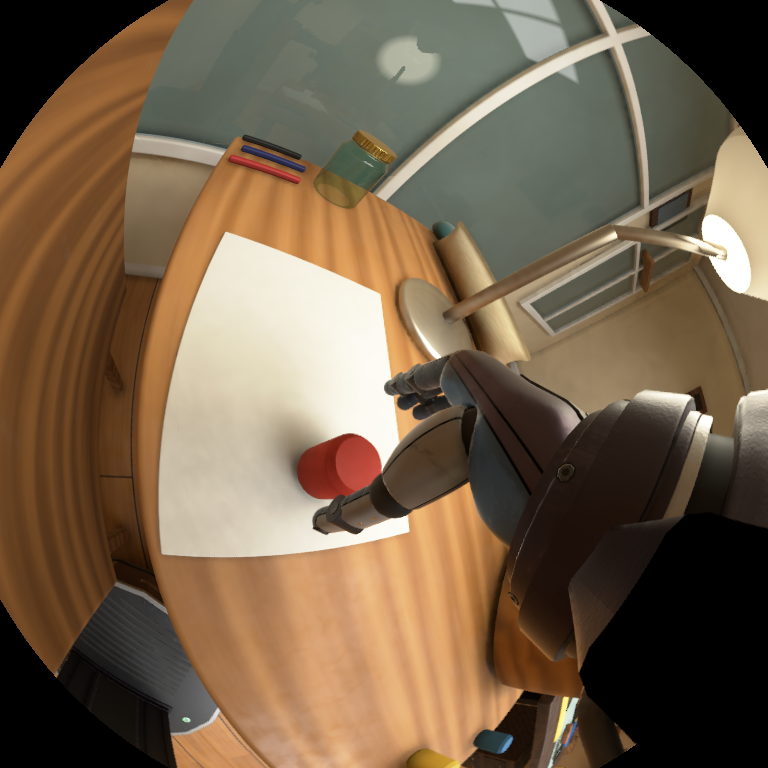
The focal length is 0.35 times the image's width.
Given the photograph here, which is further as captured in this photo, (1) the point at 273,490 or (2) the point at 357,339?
(2) the point at 357,339

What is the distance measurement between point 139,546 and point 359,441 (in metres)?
0.86

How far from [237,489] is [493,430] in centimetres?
17.1

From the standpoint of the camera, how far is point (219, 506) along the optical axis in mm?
142

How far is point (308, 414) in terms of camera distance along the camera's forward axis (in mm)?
217

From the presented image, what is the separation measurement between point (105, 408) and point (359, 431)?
2.895ft

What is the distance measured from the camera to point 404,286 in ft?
1.26

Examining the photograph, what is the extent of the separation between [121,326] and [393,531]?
1062 mm

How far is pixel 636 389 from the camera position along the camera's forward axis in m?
1.80

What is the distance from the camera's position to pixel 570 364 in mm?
2380

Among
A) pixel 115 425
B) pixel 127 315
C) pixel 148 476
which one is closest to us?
pixel 148 476

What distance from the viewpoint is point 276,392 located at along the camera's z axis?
205 millimetres

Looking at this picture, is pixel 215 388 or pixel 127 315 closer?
pixel 215 388

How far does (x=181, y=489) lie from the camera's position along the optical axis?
12.9 centimetres

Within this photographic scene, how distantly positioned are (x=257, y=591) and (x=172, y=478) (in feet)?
0.32

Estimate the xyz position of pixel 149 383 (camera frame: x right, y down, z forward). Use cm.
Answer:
(-16.8, 0.0, 13.7)

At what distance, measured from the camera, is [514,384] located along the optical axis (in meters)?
0.07

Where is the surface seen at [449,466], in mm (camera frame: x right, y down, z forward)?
(19, 24, 73)

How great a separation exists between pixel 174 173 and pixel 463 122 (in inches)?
32.42

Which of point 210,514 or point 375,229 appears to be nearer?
point 210,514

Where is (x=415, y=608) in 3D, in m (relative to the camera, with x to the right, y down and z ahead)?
(0.032, 0.231, 0.203)

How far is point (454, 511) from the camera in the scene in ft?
0.97

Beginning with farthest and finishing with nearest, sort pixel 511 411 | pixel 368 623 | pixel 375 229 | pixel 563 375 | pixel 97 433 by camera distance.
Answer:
pixel 563 375 > pixel 375 229 > pixel 97 433 > pixel 368 623 > pixel 511 411
